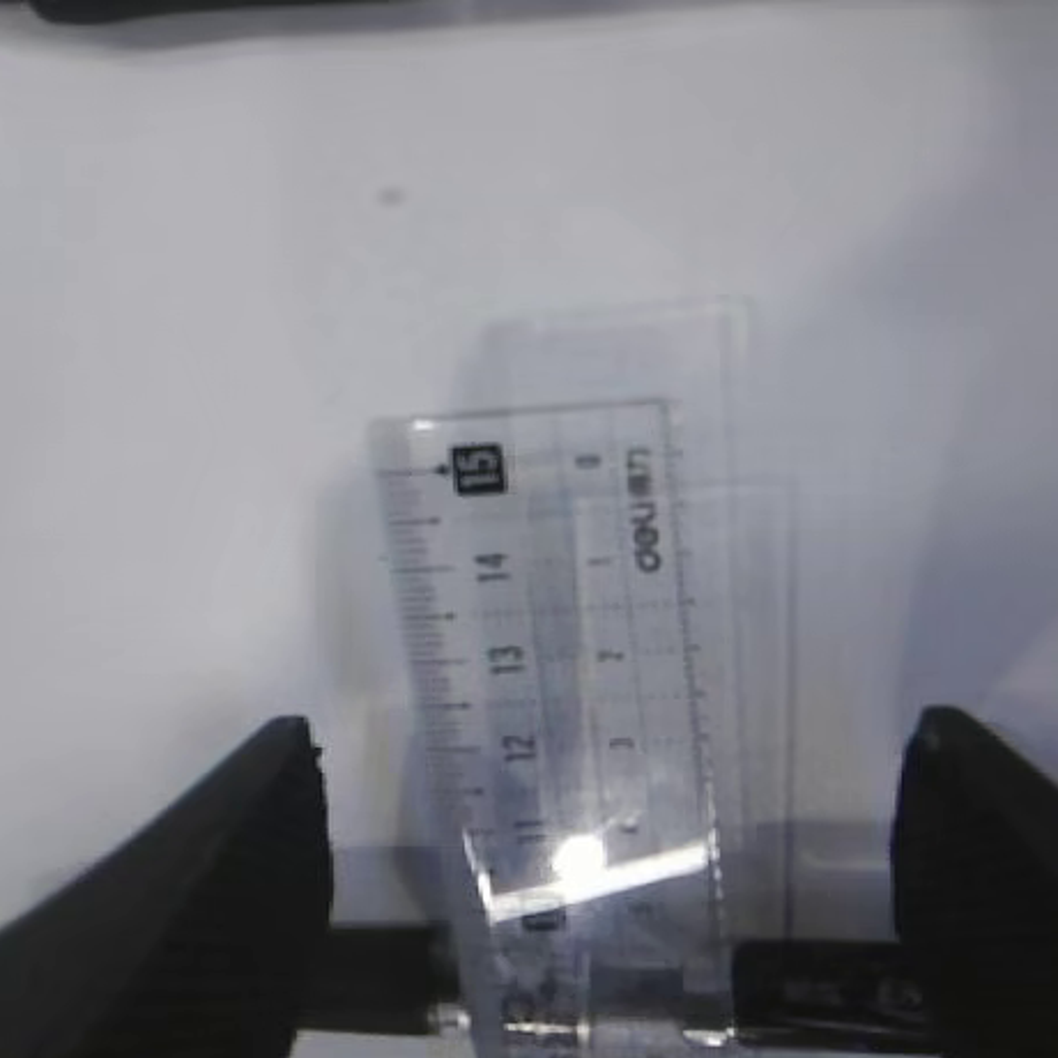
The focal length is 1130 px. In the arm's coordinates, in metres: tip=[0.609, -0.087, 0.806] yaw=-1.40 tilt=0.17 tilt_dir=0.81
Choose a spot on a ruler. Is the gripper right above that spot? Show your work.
Ruler: pixel (564, 691)
Going straight down, the gripper lands at: (602, 744)
Offset right in the image ≈ -0.003 m
Offset up in the image ≈ 0.009 m
Image right, in the arm's axes = (cos(yaw), sin(yaw)) = (cos(-1.40), sin(-1.40)) = (0.170, -0.985)
Image up, in the arm's axes = (-sin(yaw), cos(yaw)) = (0.985, 0.170)
Move = offset right × image right + offset up × image up = -0.003 × (0.170, -0.985) + 0.009 × (0.985, 0.170) = (0.008, 0.004) m
New position = tip + move = (0.609, -0.087) + (0.008, 0.004) = (0.617, -0.083) m
Length of the move = √(0.008² + 0.004²) = 0.009 m
Lined up (within 0.02 m)? 0.009 < 0.02, so yes
